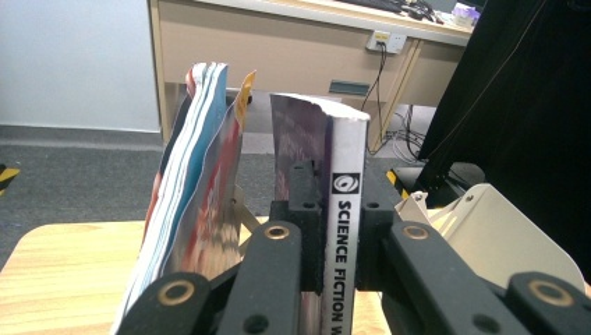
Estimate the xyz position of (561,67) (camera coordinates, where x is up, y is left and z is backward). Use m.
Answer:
(0.397, -1.065, -1.199)

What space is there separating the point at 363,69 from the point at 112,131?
126.5cm

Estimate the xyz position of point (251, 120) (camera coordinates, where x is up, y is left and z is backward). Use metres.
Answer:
(0.289, 0.272, -1.896)

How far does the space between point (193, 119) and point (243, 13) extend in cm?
126.8

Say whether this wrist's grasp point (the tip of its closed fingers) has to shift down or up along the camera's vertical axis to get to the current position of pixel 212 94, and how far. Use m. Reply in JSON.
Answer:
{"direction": "up", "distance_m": 0.043}

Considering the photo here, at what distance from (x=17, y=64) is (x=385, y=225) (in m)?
1.626

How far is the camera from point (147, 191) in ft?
4.233

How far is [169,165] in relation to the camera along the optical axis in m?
0.103

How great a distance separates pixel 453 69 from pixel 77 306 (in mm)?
1824

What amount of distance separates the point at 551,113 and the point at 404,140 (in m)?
0.851

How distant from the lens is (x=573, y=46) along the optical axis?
1162mm

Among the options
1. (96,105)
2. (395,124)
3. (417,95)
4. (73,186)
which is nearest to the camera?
(73,186)

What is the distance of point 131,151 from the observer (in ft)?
4.813

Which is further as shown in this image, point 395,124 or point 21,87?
point 395,124

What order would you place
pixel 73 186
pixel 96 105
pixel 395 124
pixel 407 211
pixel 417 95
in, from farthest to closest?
1. pixel 395 124
2. pixel 417 95
3. pixel 96 105
4. pixel 73 186
5. pixel 407 211

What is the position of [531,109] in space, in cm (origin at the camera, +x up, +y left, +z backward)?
(25.0, -103.3, -130.5)

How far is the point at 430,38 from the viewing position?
4.806ft

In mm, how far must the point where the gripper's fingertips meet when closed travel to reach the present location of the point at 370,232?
37

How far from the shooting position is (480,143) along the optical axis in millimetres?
1465

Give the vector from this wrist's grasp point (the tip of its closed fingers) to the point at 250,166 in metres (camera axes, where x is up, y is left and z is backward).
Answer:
(0.007, 0.240, -1.437)

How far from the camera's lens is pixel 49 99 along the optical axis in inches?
50.94

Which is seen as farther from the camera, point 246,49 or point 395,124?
point 395,124

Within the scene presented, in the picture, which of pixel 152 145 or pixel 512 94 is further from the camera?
pixel 152 145

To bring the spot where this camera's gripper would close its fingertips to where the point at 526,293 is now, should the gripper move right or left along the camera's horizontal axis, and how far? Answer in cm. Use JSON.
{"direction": "right", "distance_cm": 3.2}

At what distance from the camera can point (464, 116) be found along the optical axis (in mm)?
1373

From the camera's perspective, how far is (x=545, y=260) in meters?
0.281

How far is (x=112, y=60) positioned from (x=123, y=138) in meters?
0.390
